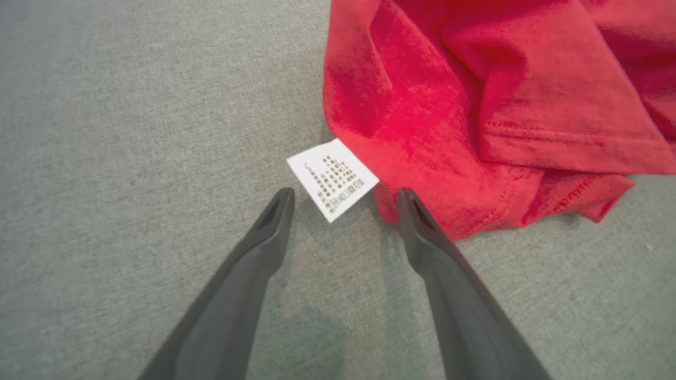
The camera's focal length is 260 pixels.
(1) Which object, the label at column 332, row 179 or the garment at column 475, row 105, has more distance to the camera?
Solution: the garment
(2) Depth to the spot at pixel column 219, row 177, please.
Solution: 126 mm
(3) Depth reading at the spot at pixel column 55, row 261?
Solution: 102 mm
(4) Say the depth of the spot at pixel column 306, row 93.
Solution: 156 mm
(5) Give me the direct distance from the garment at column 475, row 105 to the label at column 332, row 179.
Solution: 82 mm
